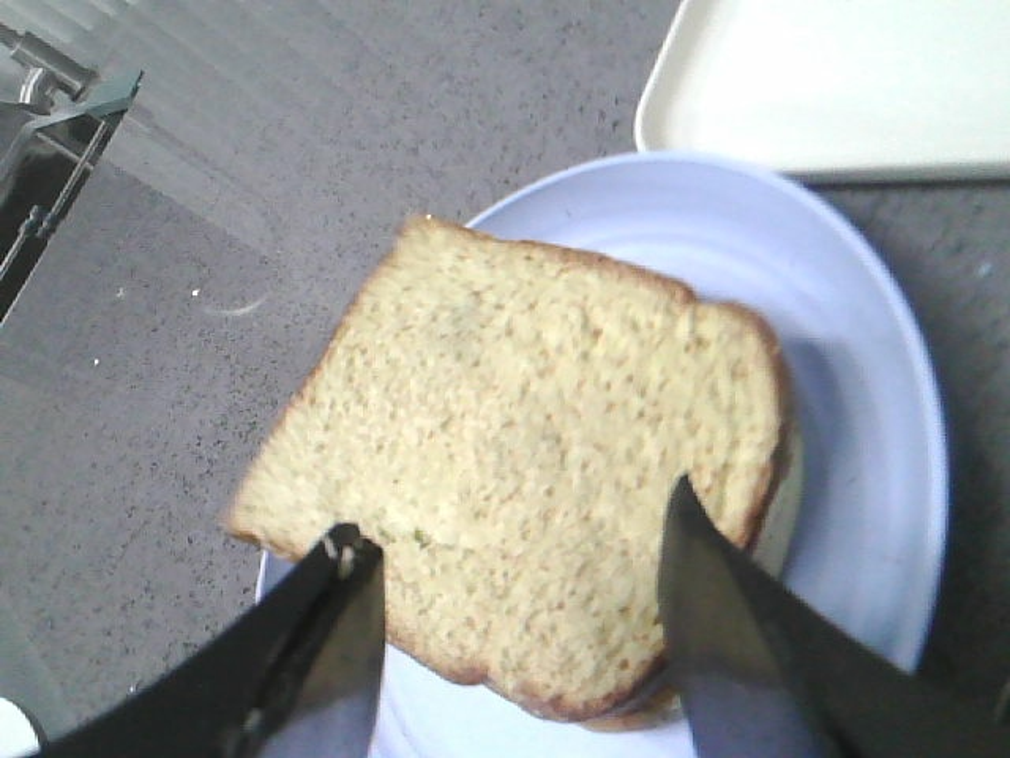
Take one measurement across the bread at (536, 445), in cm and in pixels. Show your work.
Real span ~ 11.2 cm
Opposite edges: (408, 652), (645, 271)
Apparent span = sqrt((645 - 408)**2 + (652 - 271)**2) = 449 px
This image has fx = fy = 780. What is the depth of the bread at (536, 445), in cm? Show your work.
Distance from the camera = focal length * real span / apparent span = 780 * 11.2 / 449 = 19.5 cm
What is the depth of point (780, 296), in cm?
20.4
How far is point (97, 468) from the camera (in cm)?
47.2
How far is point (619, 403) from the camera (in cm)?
19.3
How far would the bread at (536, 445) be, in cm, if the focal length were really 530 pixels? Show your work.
Distance from the camera = focal length * real span / apparent span = 530 * 11.2 / 449 = 13.2 cm
